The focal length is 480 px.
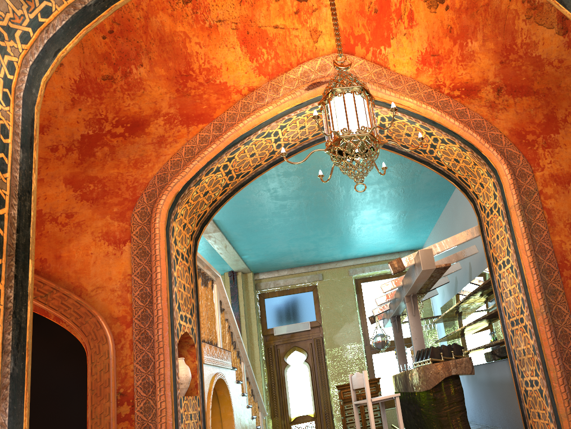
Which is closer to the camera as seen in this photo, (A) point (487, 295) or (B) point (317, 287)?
(A) point (487, 295)

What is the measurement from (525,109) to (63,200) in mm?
4979

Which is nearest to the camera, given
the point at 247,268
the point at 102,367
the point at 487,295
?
the point at 102,367

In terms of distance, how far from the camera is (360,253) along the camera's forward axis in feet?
40.4

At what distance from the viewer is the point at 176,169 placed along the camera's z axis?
17.6 feet

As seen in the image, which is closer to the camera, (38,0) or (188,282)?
(38,0)

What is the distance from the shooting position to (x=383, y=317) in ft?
34.3

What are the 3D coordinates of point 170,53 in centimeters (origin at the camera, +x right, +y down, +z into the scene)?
(-118, -166, 558)

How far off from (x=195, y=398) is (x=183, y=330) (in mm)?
748

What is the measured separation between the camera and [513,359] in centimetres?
517

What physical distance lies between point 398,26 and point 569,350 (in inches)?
156

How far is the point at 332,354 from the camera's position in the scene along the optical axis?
11975 mm

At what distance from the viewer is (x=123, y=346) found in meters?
4.80

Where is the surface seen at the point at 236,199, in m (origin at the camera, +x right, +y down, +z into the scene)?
(-0.78, -0.24, 8.34)

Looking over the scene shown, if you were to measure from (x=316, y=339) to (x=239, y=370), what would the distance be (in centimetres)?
436

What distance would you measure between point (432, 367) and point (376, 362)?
6.62 metres

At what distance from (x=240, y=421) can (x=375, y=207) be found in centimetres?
448

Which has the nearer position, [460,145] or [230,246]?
[460,145]

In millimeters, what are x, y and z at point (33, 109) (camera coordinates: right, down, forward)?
(-1401, -584, 3213)

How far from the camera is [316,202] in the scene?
8809 mm

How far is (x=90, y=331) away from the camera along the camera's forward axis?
485 cm

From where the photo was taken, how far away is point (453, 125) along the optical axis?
5.21 meters

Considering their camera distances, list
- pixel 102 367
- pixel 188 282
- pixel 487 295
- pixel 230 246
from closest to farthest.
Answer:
pixel 102 367 < pixel 188 282 < pixel 487 295 < pixel 230 246
